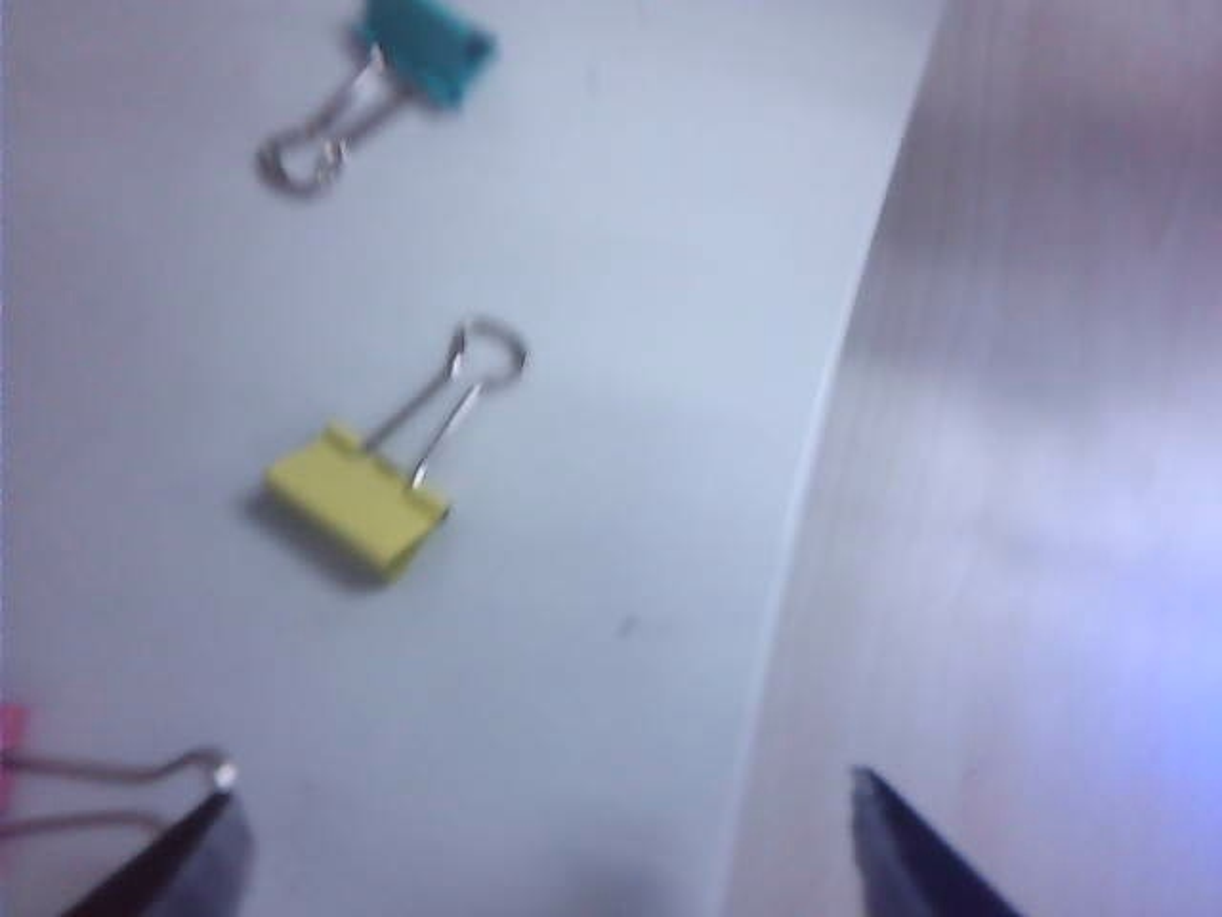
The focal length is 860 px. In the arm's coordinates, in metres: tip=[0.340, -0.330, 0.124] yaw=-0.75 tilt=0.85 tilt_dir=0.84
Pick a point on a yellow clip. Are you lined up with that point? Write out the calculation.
Yellow clip: pixel (358, 501)
Going straight down, the gripper lands at: (569, 798)
Gap right in the picture ~ -0.035 m
Gap up in the picture ~ 0.044 m
Picture right, in the arm's axes = (cos(yaw), sin(yaw)) = (cos(-0.75), sin(-0.75)) = (0.732, -0.682)
Picture up, in the arm's axes = (-sin(yaw), cos(yaw)) = (0.682, 0.732)
Move = gap right * picture right + gap up * picture up = -0.035 * (0.732, -0.682) + 0.044 * (0.682, 0.732) = (0.004, 0.056) m
Target = tip + move = (0.340, -0.330) + (0.004, 0.056) = (0.344, -0.274) m
Distance to move = sqrt(0.004**2 + 0.056**2) = 0.056 m
Lined up (within 0.02 m)? 0.056 >= 0.02, so no
